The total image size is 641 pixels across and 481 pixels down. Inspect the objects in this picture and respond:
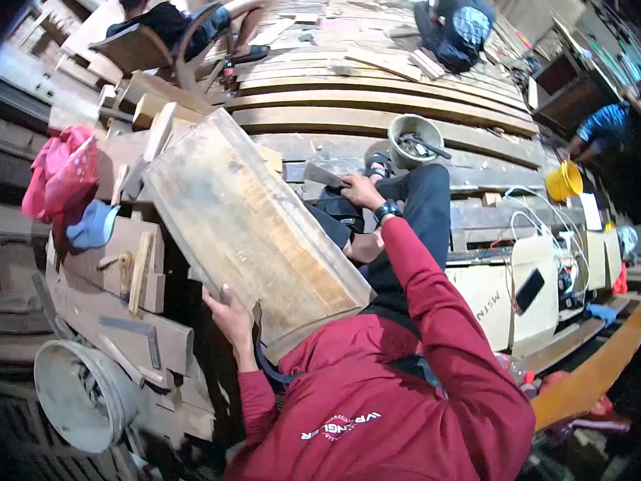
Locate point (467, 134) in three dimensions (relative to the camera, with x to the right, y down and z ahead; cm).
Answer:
(97.2, -69.9, 130.4)

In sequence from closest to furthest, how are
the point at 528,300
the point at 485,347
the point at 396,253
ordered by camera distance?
1. the point at 485,347
2. the point at 396,253
3. the point at 528,300

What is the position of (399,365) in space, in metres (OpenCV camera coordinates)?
(0.143, 0.228, 0.390)

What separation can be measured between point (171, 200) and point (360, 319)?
49.6cm

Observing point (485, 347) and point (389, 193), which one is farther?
point (389, 193)

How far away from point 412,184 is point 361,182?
0.153 meters

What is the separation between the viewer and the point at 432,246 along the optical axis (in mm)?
532

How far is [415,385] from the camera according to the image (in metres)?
0.313

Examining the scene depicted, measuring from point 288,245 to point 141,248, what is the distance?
36.6 cm

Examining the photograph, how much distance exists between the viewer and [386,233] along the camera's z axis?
0.516 m

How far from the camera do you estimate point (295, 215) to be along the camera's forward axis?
51.1cm

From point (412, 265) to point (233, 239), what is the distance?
14.25 inches

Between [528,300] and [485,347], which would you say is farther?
[528,300]

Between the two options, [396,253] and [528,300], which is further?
[528,300]

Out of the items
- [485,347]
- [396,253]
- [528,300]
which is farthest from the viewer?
[528,300]

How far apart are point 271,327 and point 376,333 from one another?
0.718 ft

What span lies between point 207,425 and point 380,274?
29.11 inches

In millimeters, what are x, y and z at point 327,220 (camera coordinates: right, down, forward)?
(16, -49, 605)

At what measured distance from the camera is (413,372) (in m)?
0.363

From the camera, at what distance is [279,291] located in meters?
0.495

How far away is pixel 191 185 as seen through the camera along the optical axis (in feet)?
1.614

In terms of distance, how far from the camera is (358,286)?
0.514 meters

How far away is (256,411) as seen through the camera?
1.242 feet
